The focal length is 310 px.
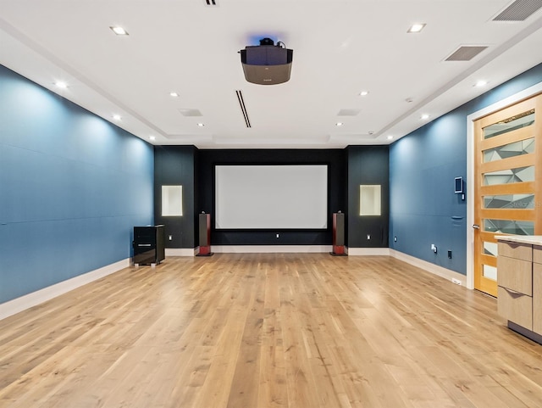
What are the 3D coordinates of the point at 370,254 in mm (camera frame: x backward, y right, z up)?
(-8367, 2681, -1346)

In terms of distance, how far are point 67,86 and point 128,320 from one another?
324cm

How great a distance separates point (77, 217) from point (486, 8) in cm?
579

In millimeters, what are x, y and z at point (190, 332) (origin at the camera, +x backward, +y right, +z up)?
(-3105, -809, -1279)

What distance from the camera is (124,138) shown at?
21.9 ft

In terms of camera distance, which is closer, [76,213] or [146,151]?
[76,213]

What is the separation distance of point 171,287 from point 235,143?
4.46 metres

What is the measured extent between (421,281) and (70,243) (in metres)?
5.71

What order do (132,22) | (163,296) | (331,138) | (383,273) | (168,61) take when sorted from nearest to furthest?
(132,22) → (168,61) → (163,296) → (383,273) → (331,138)

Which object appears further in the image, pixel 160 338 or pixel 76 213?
pixel 76 213

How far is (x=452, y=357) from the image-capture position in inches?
100

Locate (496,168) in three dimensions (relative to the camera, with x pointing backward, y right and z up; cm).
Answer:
(-427, 311, 49)

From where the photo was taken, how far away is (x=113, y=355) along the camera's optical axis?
2.60 metres

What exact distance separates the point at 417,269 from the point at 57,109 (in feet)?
22.7

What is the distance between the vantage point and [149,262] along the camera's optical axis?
6723mm

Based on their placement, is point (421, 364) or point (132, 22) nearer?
point (421, 364)

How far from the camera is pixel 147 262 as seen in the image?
6.72 m

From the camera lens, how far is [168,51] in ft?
11.4

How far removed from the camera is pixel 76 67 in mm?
3844

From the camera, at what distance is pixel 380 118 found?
617 cm

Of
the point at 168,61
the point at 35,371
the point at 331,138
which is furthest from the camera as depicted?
the point at 331,138

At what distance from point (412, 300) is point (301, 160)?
5.55 meters

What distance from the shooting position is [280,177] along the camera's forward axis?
9.02m
